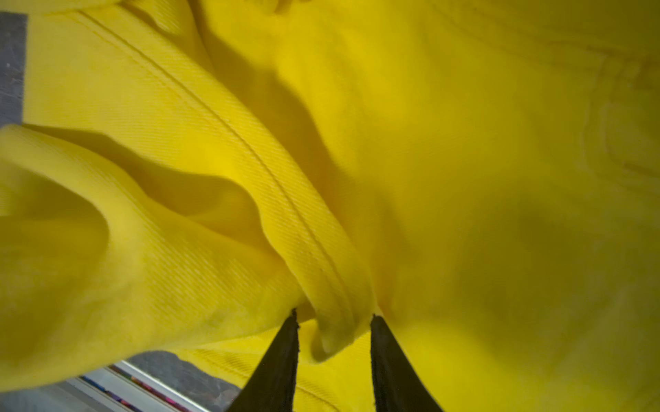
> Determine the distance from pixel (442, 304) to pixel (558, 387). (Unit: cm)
Best guess: 6.2 cm.
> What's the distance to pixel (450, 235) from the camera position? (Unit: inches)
3.9 in, roughly.
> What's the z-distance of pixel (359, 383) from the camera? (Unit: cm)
12.7 cm from the camera.
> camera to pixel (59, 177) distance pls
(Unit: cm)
About 10.0 cm.
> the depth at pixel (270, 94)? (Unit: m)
The depth is 0.100 m.
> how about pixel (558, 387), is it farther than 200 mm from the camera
no
